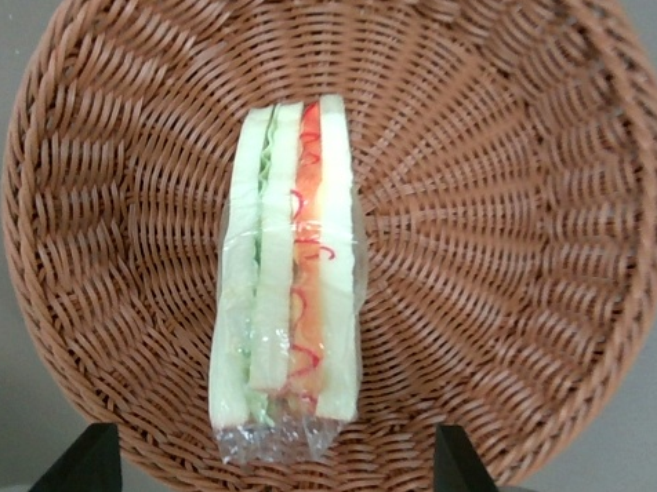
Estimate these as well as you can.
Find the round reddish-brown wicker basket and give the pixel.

(523, 200)

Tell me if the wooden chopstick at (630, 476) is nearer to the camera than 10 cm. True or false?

not in view

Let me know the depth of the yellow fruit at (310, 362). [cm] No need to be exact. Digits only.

not visible

